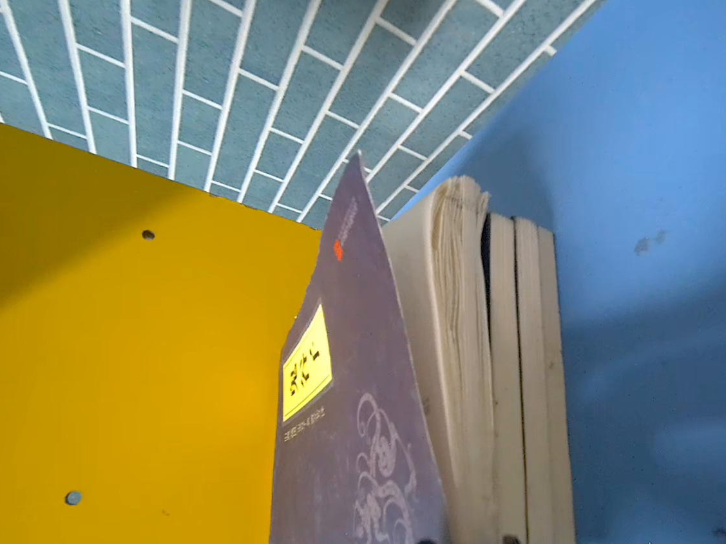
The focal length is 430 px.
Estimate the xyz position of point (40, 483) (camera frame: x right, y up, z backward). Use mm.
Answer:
(-141, -91, -228)

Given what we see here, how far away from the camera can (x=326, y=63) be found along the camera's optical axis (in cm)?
42.1

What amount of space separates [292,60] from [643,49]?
0.348 meters

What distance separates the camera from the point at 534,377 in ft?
0.391

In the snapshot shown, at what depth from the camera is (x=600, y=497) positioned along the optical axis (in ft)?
0.340

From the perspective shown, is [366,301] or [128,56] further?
[128,56]

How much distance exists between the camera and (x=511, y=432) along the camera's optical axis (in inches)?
4.30

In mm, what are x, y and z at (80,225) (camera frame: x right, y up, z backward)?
(-143, 21, -272)

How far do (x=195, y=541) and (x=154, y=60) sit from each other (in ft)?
1.296

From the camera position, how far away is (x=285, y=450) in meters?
0.236

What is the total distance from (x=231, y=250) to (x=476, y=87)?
0.856 ft

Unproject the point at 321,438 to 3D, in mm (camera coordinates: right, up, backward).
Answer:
(-15, -63, -176)

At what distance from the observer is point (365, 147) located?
515 mm

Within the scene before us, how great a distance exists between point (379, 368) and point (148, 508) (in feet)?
0.583

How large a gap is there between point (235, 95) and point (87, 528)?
1.230 ft

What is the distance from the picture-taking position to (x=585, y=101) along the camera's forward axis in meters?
0.148

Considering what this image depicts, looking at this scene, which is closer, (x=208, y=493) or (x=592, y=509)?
(x=592, y=509)

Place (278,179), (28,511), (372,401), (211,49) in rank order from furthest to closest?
(278,179)
(211,49)
(28,511)
(372,401)

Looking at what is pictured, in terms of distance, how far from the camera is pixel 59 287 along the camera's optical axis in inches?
10.17

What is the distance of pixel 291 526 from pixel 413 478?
0.131 m

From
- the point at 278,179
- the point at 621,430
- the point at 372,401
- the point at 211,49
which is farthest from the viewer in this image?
the point at 278,179

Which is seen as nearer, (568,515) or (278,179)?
(568,515)

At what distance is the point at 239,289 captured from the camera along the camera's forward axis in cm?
29.1
